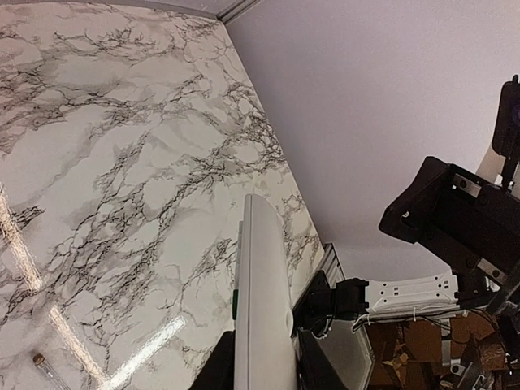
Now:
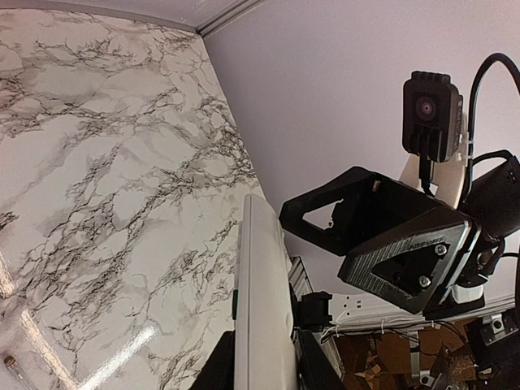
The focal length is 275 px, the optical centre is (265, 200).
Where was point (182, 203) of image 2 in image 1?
[214, 191]
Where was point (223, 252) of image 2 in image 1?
hidden
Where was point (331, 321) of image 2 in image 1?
[368, 308]
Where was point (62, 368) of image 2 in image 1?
[93, 364]
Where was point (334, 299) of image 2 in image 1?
[371, 286]
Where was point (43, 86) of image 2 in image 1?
[65, 77]
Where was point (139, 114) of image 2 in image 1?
[166, 101]
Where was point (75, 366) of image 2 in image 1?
[107, 362]
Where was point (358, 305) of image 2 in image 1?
[396, 292]
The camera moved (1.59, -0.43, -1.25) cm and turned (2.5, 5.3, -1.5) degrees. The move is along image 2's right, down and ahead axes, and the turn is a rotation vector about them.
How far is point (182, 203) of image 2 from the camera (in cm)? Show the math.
In image 1: (214, 191)
Lens distortion: small
Corrected for the turn = (214, 191) rotated by (-2.5, -5.3, 1.5) degrees = (187, 201)
Parallax in x = 187 − 182 = 5 px, too small to triangulate
Estimated depth ≈ 47.5 cm
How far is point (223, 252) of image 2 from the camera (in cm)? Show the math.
In image 1: hidden, so can't triangulate
Estimated depth ≈ 53.5 cm
